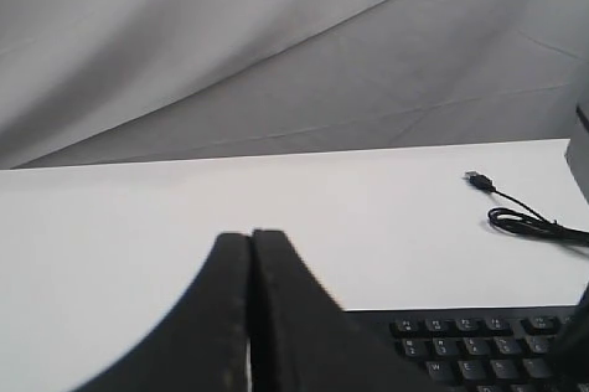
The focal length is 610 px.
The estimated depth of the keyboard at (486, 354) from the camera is 0.27 m.
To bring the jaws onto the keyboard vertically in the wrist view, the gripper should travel 0.11 m down.
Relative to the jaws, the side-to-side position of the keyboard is 0.11 m right.
